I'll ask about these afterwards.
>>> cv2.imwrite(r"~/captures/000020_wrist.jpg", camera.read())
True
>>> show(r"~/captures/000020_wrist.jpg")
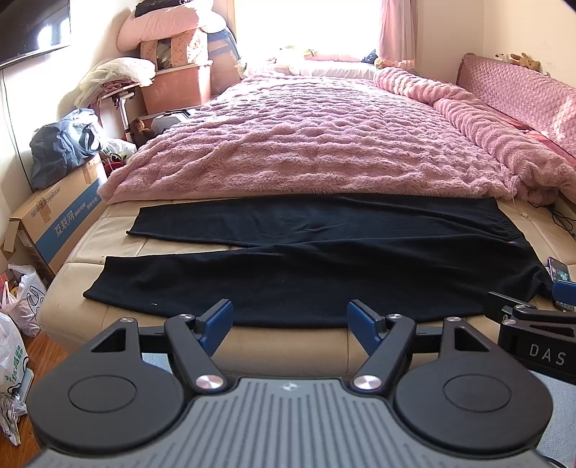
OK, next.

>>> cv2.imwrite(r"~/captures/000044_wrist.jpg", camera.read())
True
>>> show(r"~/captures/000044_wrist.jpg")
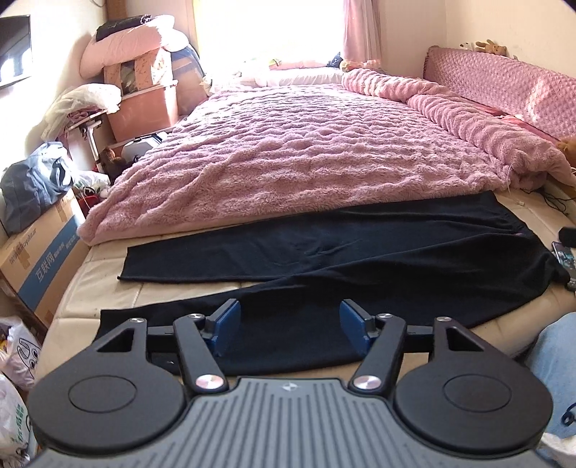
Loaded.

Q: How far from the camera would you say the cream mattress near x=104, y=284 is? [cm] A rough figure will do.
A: ~44 cm
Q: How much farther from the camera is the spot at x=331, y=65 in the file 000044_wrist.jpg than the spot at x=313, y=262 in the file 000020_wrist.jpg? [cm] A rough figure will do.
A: 187 cm
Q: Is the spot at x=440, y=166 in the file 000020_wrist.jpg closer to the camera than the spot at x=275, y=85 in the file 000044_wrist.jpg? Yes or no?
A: yes
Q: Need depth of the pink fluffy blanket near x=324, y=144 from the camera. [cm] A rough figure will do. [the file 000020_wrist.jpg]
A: ~68 cm
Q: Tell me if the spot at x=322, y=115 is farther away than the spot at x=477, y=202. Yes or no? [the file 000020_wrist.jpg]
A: yes
